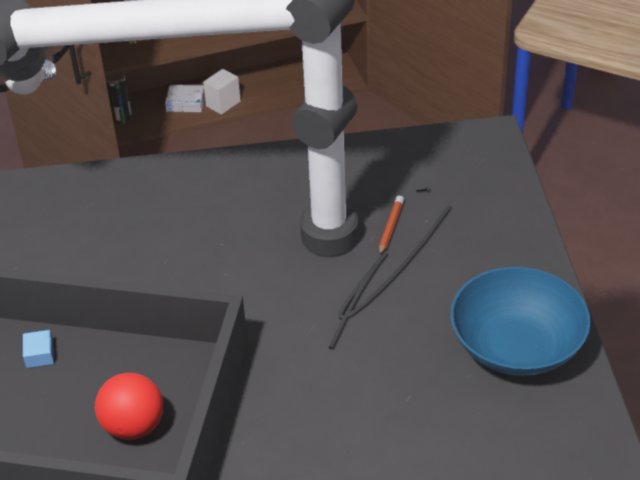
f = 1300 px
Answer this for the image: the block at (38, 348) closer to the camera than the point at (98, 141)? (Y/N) Y
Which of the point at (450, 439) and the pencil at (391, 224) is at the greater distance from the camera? the pencil at (391, 224)
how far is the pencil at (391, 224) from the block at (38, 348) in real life 0.46 m
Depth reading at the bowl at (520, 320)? 1.51 m
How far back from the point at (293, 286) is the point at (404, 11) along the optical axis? 1.50 m
